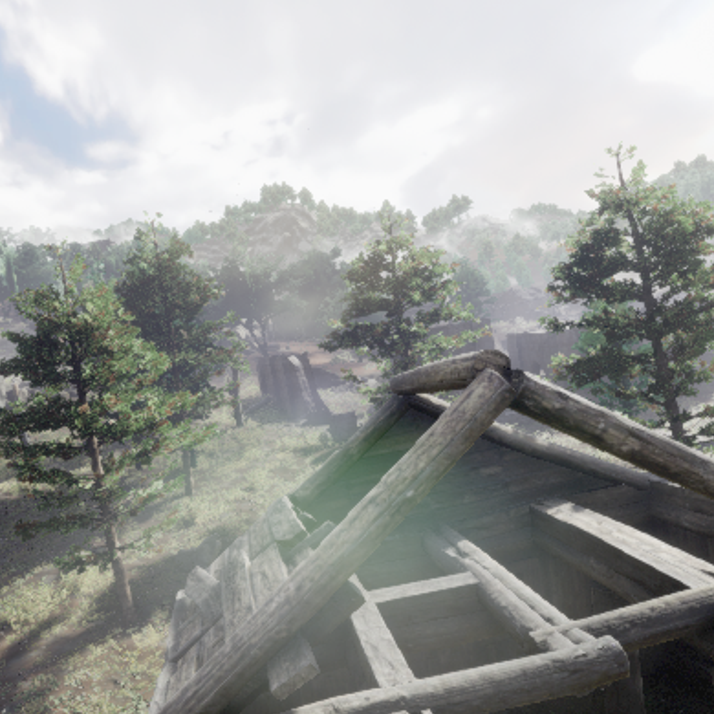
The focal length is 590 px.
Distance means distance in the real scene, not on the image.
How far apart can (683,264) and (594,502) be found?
824 centimetres

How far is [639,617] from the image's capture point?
690cm

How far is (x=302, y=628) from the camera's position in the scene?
19.3 ft

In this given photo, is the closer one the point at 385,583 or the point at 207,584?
the point at 207,584

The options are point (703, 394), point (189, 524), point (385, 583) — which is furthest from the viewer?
point (703, 394)

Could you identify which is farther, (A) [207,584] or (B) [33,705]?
(B) [33,705]

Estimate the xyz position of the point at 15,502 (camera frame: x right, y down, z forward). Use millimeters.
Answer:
(-15523, 6614, 25206)

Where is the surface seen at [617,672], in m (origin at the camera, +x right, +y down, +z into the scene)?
(2.63, 3.24, 6.28)

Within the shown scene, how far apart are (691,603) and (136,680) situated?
1151 centimetres

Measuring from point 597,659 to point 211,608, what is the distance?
15.6 feet

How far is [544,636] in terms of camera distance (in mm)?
6683

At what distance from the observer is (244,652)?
18.3ft

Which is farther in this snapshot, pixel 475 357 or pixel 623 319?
pixel 623 319

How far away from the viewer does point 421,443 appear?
20.3ft

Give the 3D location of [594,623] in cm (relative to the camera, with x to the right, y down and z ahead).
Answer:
(261, 299, 683)

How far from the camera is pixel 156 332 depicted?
2380cm

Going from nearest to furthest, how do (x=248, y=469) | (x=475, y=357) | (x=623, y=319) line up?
(x=475, y=357) → (x=623, y=319) → (x=248, y=469)

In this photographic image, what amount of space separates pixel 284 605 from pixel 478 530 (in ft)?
20.2

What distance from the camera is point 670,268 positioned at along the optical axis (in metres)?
16.2

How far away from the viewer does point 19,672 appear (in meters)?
13.2

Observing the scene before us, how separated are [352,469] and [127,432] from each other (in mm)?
7073

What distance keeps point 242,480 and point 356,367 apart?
32.7 meters

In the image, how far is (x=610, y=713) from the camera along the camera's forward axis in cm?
966
